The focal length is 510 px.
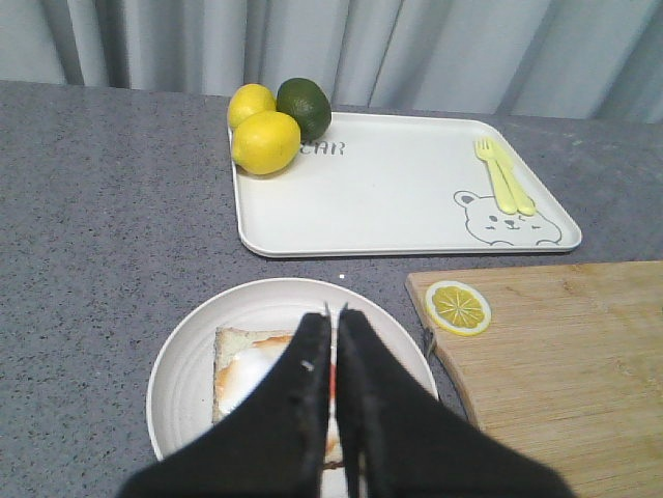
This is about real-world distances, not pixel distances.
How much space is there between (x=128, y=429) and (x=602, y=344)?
37.9 centimetres

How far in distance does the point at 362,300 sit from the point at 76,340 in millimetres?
217

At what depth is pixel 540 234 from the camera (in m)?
0.57

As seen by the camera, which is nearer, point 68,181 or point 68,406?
point 68,406

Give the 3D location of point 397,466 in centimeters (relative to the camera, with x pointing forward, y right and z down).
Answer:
(6.2, 0.8, 2.9)

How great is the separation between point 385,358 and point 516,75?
0.79m

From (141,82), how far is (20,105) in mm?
151

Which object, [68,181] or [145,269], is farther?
[68,181]

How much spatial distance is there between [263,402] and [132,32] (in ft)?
2.18

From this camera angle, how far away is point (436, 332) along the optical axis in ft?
1.37

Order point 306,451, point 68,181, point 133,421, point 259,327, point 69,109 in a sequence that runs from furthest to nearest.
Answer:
point 69,109 → point 68,181 → point 259,327 → point 133,421 → point 306,451

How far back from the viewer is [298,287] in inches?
16.51

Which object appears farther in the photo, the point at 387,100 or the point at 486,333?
the point at 387,100

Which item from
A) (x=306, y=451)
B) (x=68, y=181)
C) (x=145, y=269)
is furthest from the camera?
(x=68, y=181)

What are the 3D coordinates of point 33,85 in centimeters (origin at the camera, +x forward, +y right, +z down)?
(62.3, -36.3, -17.0)

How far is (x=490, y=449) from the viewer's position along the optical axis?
66 millimetres

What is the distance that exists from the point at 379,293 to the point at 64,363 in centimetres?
25.5

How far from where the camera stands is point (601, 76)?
0.82 meters

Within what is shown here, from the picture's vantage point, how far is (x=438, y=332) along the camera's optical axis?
41.6 cm

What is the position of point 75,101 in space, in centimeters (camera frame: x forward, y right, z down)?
(61.3, -30.8, -14.9)

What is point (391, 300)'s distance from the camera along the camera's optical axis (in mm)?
457

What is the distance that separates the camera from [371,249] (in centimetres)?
48.8

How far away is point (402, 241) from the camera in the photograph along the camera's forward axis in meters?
0.52
